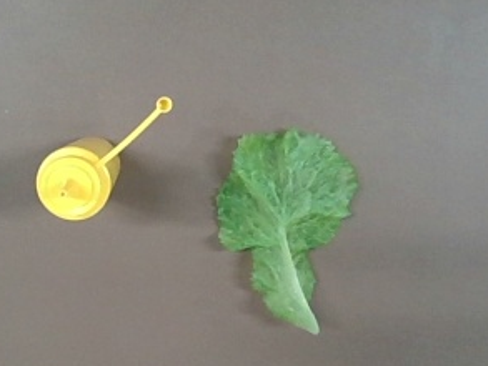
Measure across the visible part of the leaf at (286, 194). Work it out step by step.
Real size: about 13.9 cm
Edge pixels: (260, 291), (303, 132)
Apparent size = sqrt((303 - 260)^2 + (291 - 132)^2) = 165 px
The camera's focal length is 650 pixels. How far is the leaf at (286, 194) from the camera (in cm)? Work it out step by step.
Distance = focal length * real size / apparent size = 650 * 13.9 / 165 = 54.8 cm
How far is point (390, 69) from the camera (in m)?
0.537
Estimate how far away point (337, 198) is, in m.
0.544
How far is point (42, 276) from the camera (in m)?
0.571
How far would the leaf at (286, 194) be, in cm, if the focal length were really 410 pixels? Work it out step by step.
Distance = focal length * real size / apparent size = 410 * 13.9 / 165 = 34.5 cm
